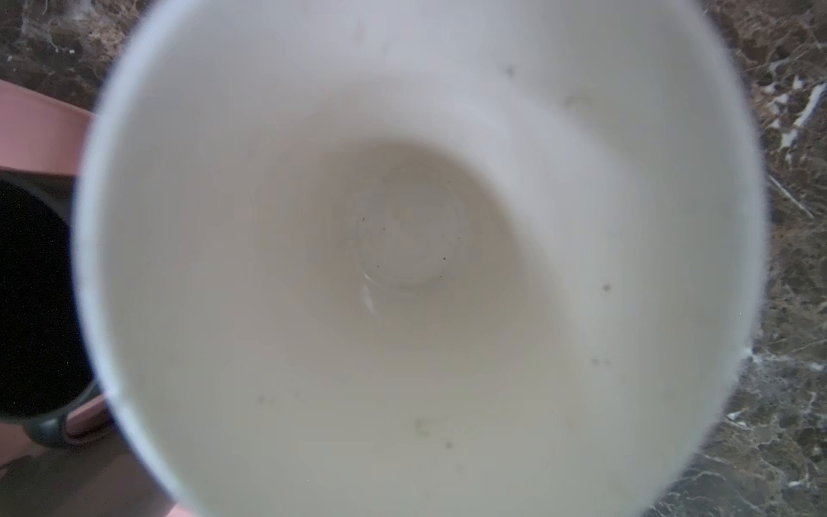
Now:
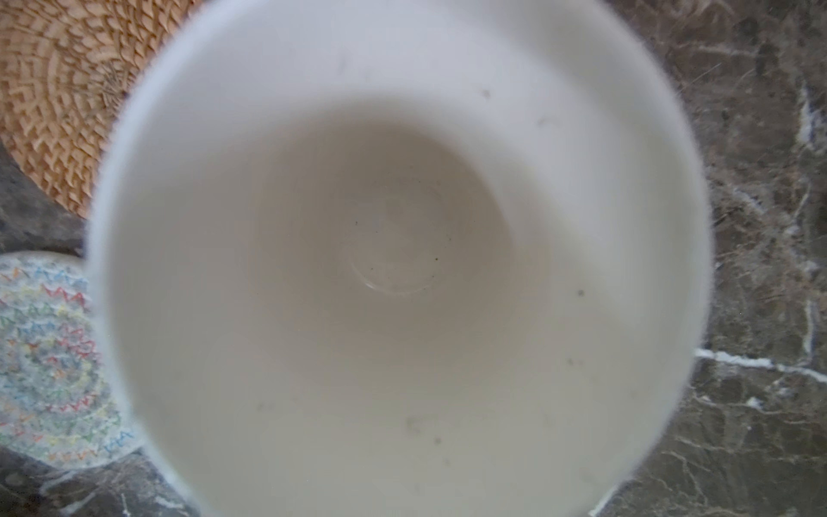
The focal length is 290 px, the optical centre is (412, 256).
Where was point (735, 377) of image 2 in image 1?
out of view
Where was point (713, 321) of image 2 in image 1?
out of view
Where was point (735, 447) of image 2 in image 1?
out of view
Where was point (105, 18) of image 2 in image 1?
out of view
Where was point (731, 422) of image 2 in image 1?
out of view
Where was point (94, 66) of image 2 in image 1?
out of view
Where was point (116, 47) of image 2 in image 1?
out of view
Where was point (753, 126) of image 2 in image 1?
out of view
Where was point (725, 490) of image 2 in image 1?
out of view
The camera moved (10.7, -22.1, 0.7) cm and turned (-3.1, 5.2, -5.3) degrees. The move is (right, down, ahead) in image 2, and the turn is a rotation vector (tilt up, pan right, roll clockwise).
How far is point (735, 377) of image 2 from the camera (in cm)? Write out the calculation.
Match in image 1: out of view, so can't triangulate
Depth by eye: about 17.4 cm
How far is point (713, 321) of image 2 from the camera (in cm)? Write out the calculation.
Match in image 1: out of view, so can't triangulate
Depth by eye: about 16.6 cm
